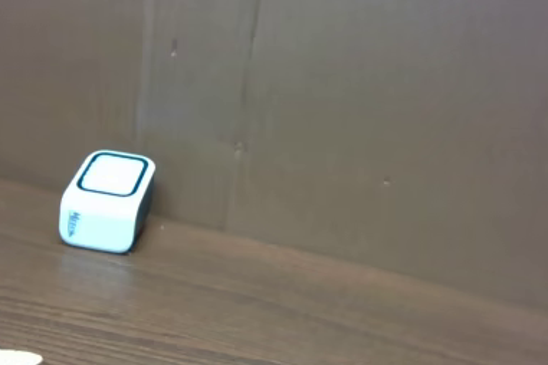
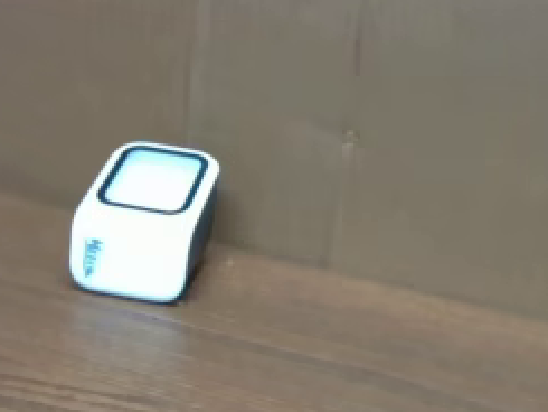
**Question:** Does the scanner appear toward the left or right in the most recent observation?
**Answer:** Left

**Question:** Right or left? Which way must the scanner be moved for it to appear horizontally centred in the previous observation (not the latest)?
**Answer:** Right

